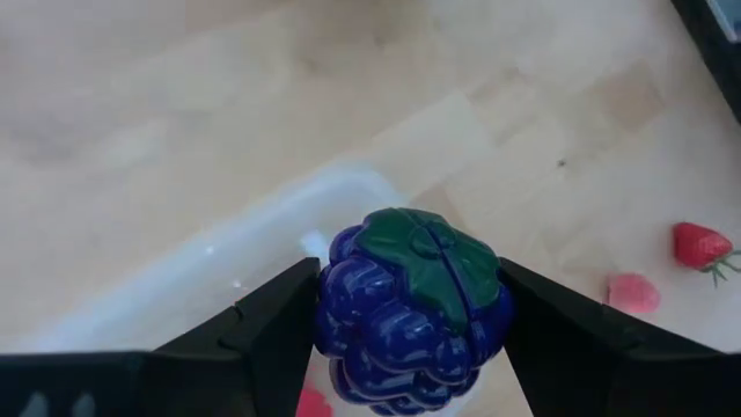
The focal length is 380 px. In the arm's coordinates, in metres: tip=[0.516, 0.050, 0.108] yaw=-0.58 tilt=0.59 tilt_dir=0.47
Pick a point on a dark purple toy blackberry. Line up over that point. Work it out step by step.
Dark purple toy blackberry: pixel (412, 307)
Spot straight below the gripper: (408, 277)
Offset right in the image ≈ -0.012 m
Offset up in the image ≈ -0.005 m
Image right, in the arm's axes = (cos(yaw), sin(yaw)) = (cos(-0.58), sin(-0.58)) = (0.836, -0.548)
Image up, in the arm's axes = (-sin(yaw), cos(yaw)) = (0.548, 0.836)
Move = offset right × image right + offset up × image up = -0.012 × (0.836, -0.548) + (-0.005) × (0.548, 0.836) = (-0.013, 0.002) m
New position = tip + move = (0.516, 0.050) + (-0.013, 0.002) = (0.503, 0.052) m
Distance to move = √((-0.013)² + 0.002²) = 0.013 m
Lined up before the move (within 0.02 m)? 0.013 < 0.02, so yes
